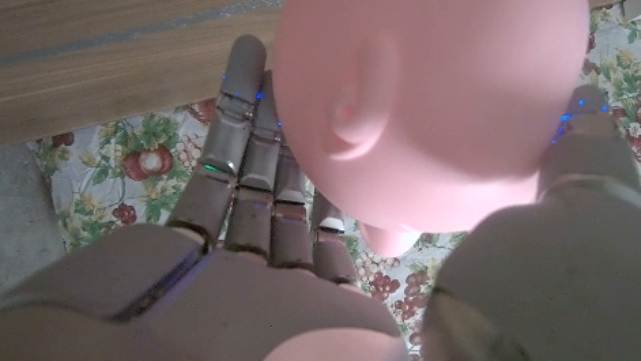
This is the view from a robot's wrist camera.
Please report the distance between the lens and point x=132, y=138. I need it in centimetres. Roughly 64.6 centimetres.
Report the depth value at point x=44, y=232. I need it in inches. Roughly 25.5 inches.
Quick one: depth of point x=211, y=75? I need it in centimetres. Roughly 52.7 centimetres.
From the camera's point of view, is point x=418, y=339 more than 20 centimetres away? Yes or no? Yes.
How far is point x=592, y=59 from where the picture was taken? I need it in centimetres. Roughly 63.7 centimetres.
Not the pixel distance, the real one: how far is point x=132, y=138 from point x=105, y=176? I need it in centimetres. Roughly 8.9 centimetres.
